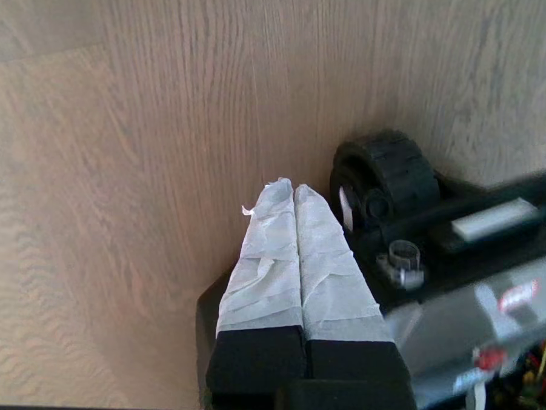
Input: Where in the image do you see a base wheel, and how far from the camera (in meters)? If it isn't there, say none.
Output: <387, 167>, 0.377 metres
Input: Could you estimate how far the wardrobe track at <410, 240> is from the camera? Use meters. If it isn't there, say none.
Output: none
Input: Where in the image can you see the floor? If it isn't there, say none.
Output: <45, 201>
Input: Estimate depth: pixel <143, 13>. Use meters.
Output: 0.323 metres
